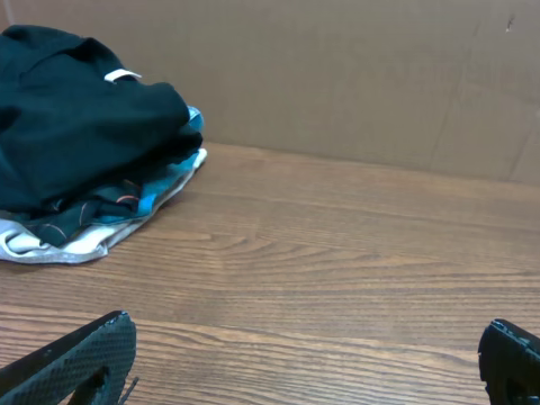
sideways alignment to the cloth at x=73, y=131: 200 millimetres to the left
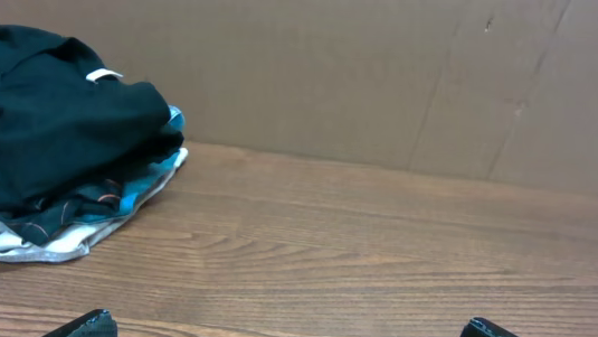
sideways alignment to the cloth at x=55, y=130: 200 millimetres to the left
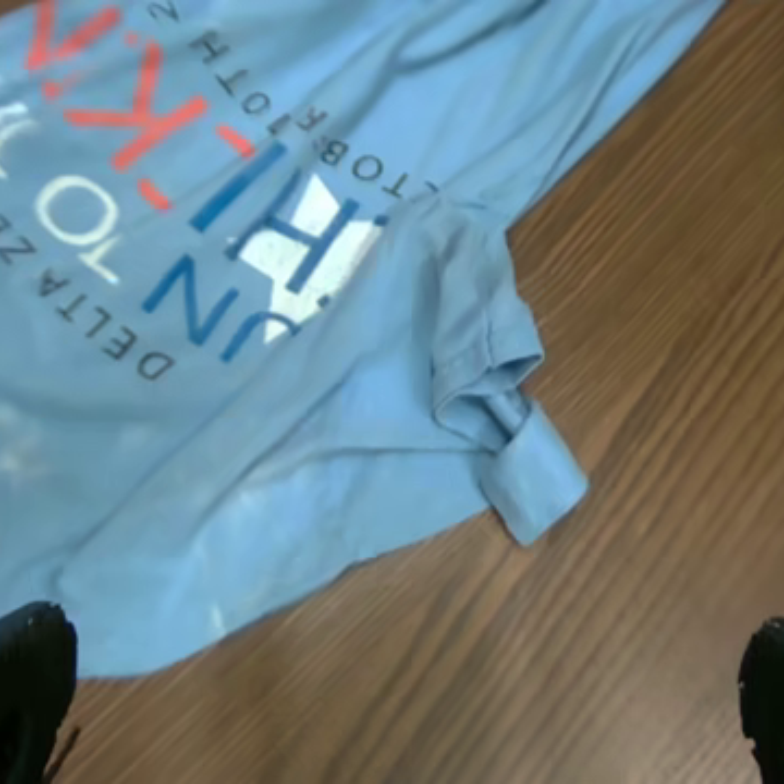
sideways alignment to the cloth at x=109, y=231: 143 millimetres to the left
